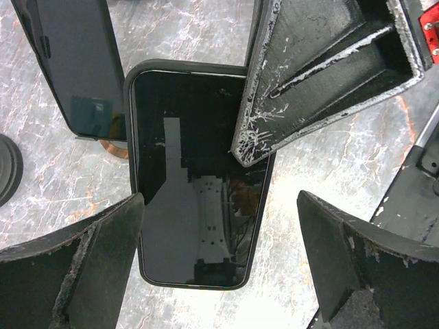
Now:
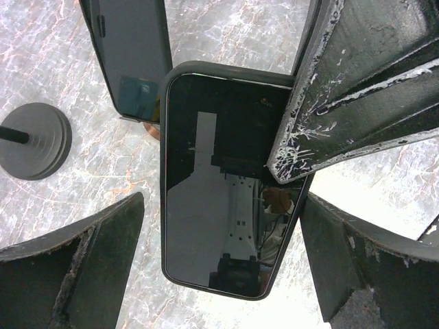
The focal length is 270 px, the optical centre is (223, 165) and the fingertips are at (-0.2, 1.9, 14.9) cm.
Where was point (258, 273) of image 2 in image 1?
[234, 275]
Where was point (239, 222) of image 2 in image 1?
[210, 227]
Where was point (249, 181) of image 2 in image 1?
[216, 186]
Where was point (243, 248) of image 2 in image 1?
[216, 252]
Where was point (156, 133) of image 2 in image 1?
[116, 151]
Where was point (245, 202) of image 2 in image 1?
[214, 207]
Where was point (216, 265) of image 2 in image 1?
[192, 271]
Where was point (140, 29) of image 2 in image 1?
[88, 48]
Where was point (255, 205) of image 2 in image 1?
[225, 209]
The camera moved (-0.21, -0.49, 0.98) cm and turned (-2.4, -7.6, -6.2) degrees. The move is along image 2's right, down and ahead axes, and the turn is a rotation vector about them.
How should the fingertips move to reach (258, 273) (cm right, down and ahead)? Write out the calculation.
In image 1: (234, 275)
Lens distortion: small
With the camera's turn undone = (234, 275) rotated by (2.4, 7.6, 6.2) degrees = (258, 266)
Shift in y = 266 − 273 = -7 px, too small to triangulate
Depth ≈ 16.4 cm
Right of the camera = (x − centre x) × depth ÷ focal length = (258 − 223) × 16.4 ÷ 270 = 2.1 cm
Down from the camera = (y − centre y) × depth ÷ focal length = (273 − 165) × 16.4 ÷ 270 = 6.6 cm
From the fingertips = (right, down, depth) − fingertips = (2.1, 6.6, 16.4) − (-0.2, 1.9, 14.9) = (2.3, 4.7, 1.5) cm
Is that point where the fingertips would close? no
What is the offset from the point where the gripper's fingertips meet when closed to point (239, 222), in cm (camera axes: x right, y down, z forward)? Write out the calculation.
In image 1: (210, 227)
Lens distortion: small
With the camera's turn undone = (210, 227) rotated by (2.4, 7.6, 6.2) degrees = (240, 215)
Shift in y = 215 − 222 = -7 px, too small to triangulate
Depth ≈ 14.7 cm
Right of the camera = (x − centre x) × depth ÷ focal length = (239 − 223) × 14.7 ÷ 270 = 0.9 cm
Down from the camera = (y − centre y) × depth ÷ focal length = (222 − 165) × 14.7 ÷ 270 = 3.1 cm
From the fingertips = (right, down, depth) − fingertips = (0.9, 3.1, 14.7) − (-0.2, 1.9, 14.9) = (1.1, 1.2, -0.2) cm
Is that point where the fingertips would close? yes
